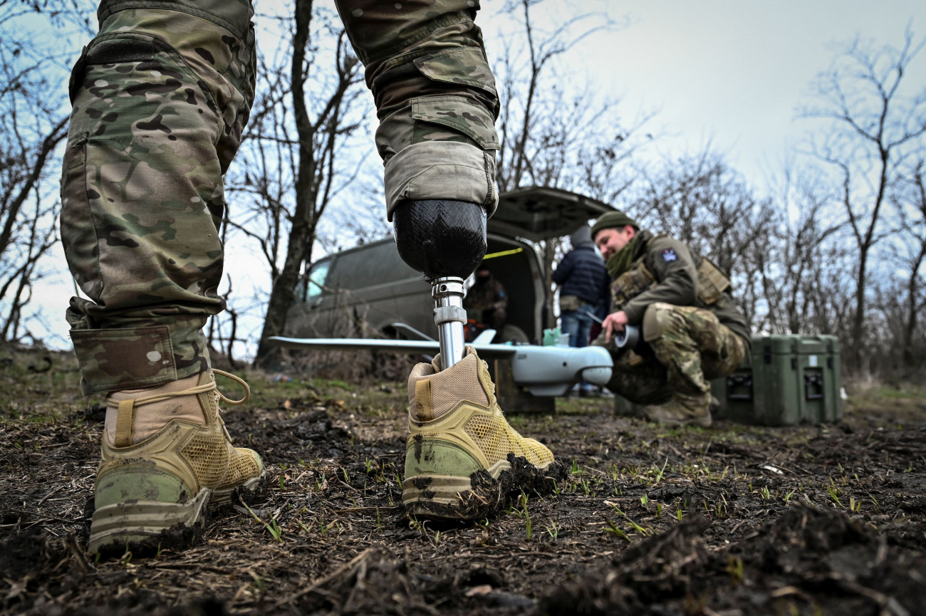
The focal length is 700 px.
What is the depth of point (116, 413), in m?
0.78
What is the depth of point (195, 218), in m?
0.81
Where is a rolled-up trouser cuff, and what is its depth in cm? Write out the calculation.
Location: (139, 355)
Edges: (80, 362), (206, 345)
Span in pixels = √((206 - 80)² + (362 - 345)²) = 127 px
Physical span ≈ 14.2 cm
Depth = focal length · physical span / span in pixels = 700 · 14.2 / 127 = 78.3 cm
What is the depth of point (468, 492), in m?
0.85
